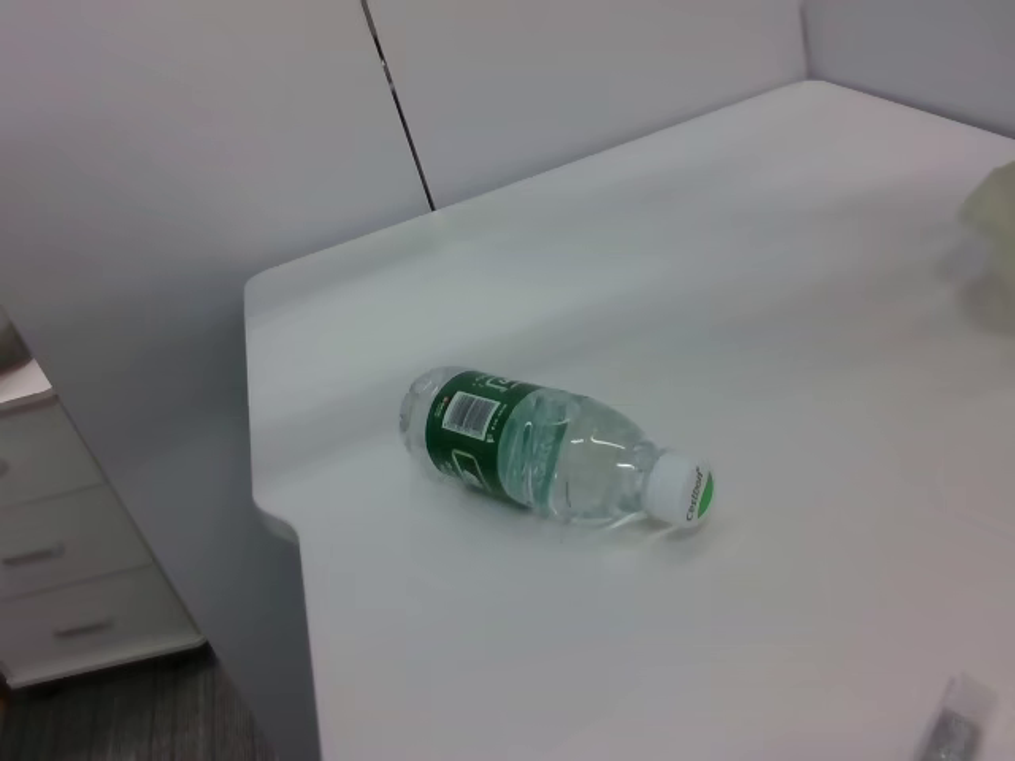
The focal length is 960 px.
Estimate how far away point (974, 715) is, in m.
0.33
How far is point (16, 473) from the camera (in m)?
1.38
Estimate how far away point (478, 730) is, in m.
0.38
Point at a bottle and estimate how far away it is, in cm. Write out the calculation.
Location: (547, 454)
Edges: (539, 516), (572, 394)
Apparent size = √((572 − 539)² + (516 − 394)²) = 126 px
True size ≈ 6.2 cm
Distance from the camera = focal length × true size / apparent size = 960 × 6.2 / 126 = 47.2 cm
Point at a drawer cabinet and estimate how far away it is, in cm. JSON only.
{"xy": [65, 571], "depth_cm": 147.5}
